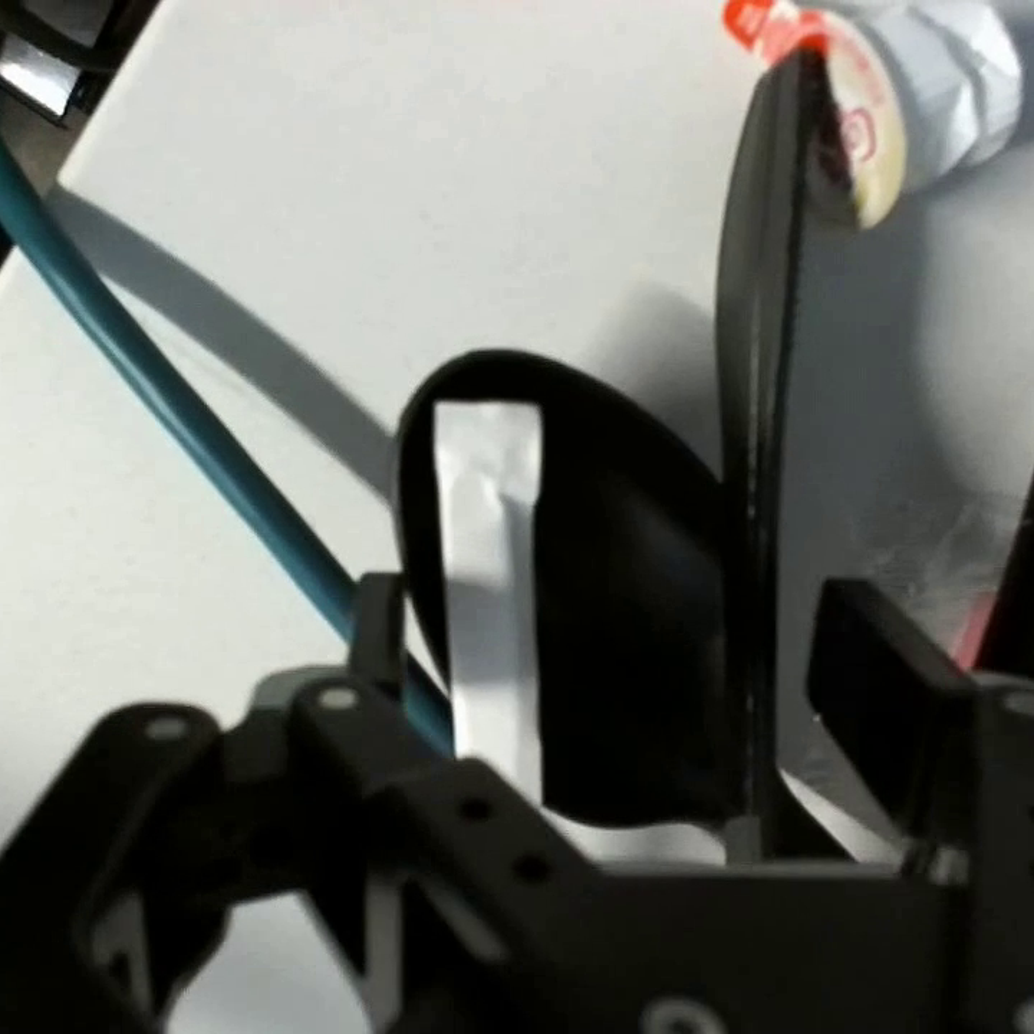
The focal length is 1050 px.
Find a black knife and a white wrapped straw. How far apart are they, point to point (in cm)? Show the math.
Black knife: pixel (753, 432), depth ≈ 17.0 cm
White wrapped straw: pixel (491, 576), depth ≈ 15.3 cm
Difference across the image ≈ 4.9 cm
Depth difference = 17.0 - 15.3 = 1.7 cm
Straight-line distance = sqrt(difference across the image^2 + depth difference^2) = sqrt(4.9^2 + 1.7^2) = 5.2 cm
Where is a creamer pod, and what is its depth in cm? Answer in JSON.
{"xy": [902, 108], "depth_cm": 15.9}
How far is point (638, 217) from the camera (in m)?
0.190
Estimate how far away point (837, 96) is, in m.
0.167
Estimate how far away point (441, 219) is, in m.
0.190
